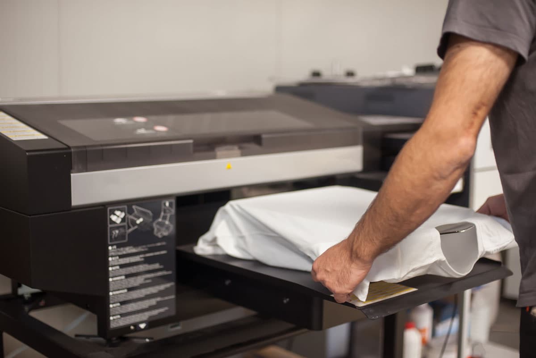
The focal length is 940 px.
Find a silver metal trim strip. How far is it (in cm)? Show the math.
Position in the image: (210, 175)
Endpoints: (70, 188), (362, 158)
Size in pixels = √((362 − 70)² + (188 − 158)²) = 294 px
True size ≈ 57.5 cm
Depth = focal length × true size / size in pixels = 940 × 57.5 / 294 = 183.8 cm
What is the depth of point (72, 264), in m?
1.683
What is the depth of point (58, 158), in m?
1.640
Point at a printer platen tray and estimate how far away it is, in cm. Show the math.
Position in the image: (308, 293)
Endpoints: (179, 282), (509, 274)
Size in pixels = √((509 − 179)² + (282 − 274)²) = 330 px
True size ≈ 59.5 cm
Depth = focal length × true size / size in pixels = 940 × 59.5 / 330 = 169.5 cm
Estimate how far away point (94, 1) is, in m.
2.327
